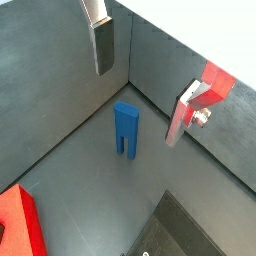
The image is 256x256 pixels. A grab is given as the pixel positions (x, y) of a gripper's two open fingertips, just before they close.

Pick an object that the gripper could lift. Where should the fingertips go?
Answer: [[112, 129], [140, 120]]

